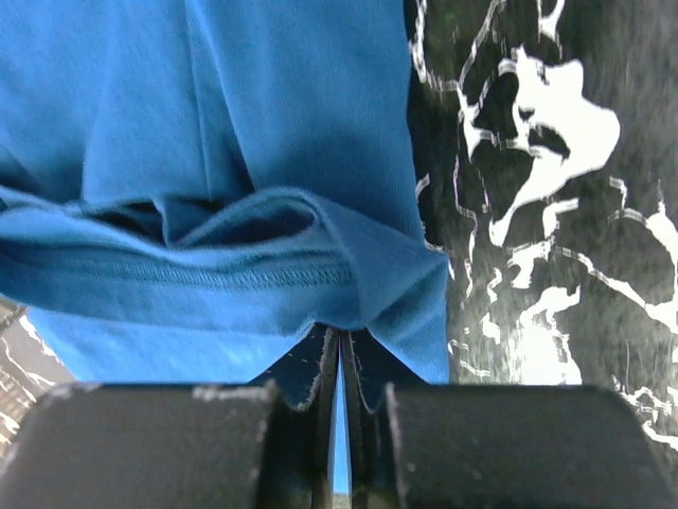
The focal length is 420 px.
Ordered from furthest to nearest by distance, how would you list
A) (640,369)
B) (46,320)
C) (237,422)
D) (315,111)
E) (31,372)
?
(31,372), (46,320), (640,369), (315,111), (237,422)

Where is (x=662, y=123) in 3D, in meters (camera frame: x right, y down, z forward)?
(0.085, -0.036, 0.109)

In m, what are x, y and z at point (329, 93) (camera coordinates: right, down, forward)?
(-0.004, -0.044, 0.111)

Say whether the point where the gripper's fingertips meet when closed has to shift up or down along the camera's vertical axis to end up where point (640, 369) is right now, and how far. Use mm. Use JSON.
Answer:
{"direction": "down", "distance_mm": 22}

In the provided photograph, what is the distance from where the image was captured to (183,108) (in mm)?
122

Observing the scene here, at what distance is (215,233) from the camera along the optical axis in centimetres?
14.1

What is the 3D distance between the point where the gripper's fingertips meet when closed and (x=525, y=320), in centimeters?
7.1

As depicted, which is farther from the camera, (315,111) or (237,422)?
(315,111)

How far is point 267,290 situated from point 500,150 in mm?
88

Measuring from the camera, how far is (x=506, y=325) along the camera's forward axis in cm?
15.8

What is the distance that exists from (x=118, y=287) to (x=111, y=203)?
44 mm

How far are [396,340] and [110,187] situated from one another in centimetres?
10.5

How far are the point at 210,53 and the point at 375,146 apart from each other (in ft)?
0.172

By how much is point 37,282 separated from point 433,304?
0.168m

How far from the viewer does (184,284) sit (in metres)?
0.155

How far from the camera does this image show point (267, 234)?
14.1 centimetres

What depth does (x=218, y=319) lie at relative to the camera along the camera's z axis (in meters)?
0.156

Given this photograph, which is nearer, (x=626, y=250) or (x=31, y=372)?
(x=626, y=250)

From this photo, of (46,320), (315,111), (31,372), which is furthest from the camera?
(31,372)

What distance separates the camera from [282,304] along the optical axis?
0.472 feet

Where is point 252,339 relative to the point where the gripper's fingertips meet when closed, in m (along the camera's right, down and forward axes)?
(-0.034, 0.012, 0.014)

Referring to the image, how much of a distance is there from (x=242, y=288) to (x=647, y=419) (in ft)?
0.428

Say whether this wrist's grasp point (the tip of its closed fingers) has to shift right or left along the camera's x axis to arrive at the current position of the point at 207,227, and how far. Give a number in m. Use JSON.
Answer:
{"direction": "left", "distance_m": 0.044}

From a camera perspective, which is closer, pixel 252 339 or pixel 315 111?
pixel 315 111

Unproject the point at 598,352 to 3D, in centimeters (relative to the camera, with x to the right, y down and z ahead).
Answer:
(9.5, 3.5, 15.4)

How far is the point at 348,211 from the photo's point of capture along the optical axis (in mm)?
125

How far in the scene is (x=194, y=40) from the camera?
11.4 centimetres
